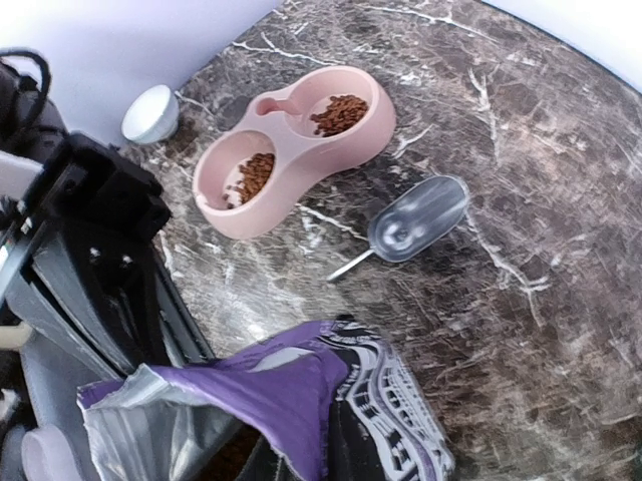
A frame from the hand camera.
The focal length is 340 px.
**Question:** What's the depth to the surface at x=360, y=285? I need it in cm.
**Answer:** 38.6cm.

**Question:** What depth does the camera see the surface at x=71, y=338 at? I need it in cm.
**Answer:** 10.8cm.

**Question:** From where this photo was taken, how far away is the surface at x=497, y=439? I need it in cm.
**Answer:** 27.9cm.

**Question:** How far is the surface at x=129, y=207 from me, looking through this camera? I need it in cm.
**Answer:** 14.9cm.

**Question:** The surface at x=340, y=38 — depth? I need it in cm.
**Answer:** 53.1cm.

